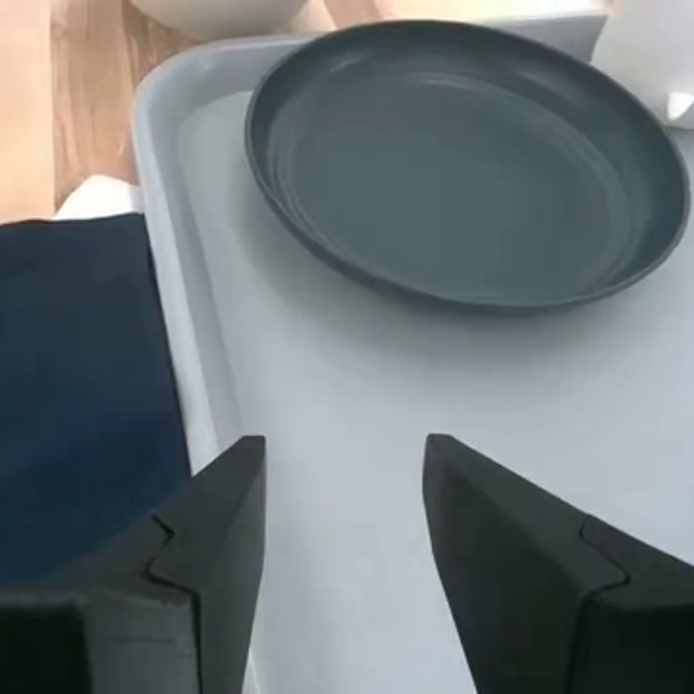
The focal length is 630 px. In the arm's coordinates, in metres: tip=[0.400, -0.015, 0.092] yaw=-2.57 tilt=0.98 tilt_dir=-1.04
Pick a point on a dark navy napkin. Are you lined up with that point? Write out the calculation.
Dark navy napkin: at (6, 442)
Where the gripper would land if lowered vertically: (297, 610)
Error right in the image ≈ -0.099 m
Error up in the image ≈ 0.049 m
Image right, in the arm's axes = (cos(yaw), sin(yaw)) = (cos(-2.57), sin(-2.57)) = (-0.841, -0.541)
Image up, in the arm's axes = (-sin(yaw), cos(yaw)) = (0.541, -0.841)
Move = error right · image right + error up · image up = -0.099 · (-0.841, -0.541) + 0.049 · (0.541, -0.841) = (0.110, 0.012) m
New position = tip + move = (0.400, -0.015) + (0.110, 0.012) = (0.510, -0.003) m
Distance to move = √(0.110² + 0.012²) = 0.111 m
Lined up (within 0.02 m)? 0.111 ≥ 0.02, so no
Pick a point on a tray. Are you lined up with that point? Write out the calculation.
Tray: at (689, 401)
Where the gripper would land if lowered vertically: (297, 610)
Error right in the image ≈ 0.156 m
Error up in the image ≈ 0.079 m
Image right, in the arm's axes = (cos(yaw), sin(yaw)) = (cos(-2.57), sin(-2.57)) = (-0.841, -0.541)
Image up, in the arm's axes = (-sin(yaw), cos(yaw)) = (0.541, -0.841)
Move = error right · image right + error up · image up = 0.156 · (-0.841, -0.541) + 0.079 · (0.541, -0.841) = (-0.088, -0.151) m
New position = tip + move = (0.400, -0.015) + (-0.088, -0.151) = (0.312, -0.166) m
Distance to move = √((-0.088)² + (-0.151)²) = 0.175 m
Lined up (within 0.02 m)? 0.175 ≥ 0.02, so no
